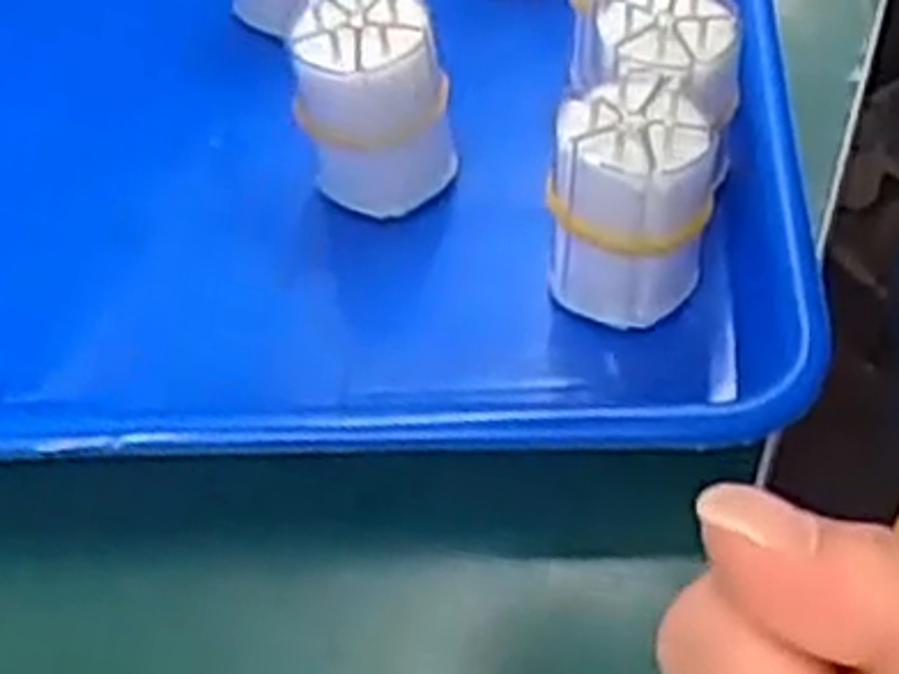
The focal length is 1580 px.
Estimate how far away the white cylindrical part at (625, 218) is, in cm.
40.2
